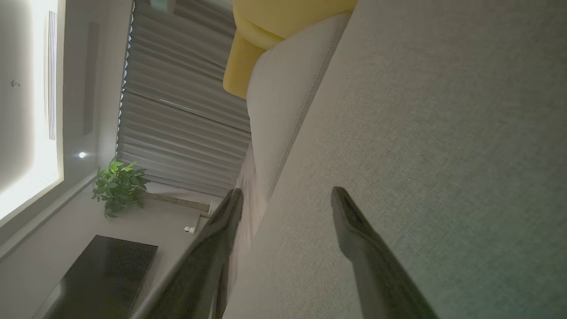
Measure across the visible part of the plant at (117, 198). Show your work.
Actual size ≈ 78.9 cm
Edges: (114, 217), (124, 164)
Size in pixels = sqrt((124 - 114)^2 + (217 - 164)^2) = 54 px
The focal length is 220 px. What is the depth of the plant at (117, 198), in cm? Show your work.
Depth = focal length * actual size / size in pixels = 220 * 78.9 / 54 = 321.4 cm
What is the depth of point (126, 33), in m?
2.867
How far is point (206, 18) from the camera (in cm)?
299.1
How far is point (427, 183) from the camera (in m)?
0.136
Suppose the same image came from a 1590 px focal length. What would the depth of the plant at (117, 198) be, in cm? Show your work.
Depth = focal length * actual size / size in pixels = 1590 * 78.9 / 54 = 2323.2 cm
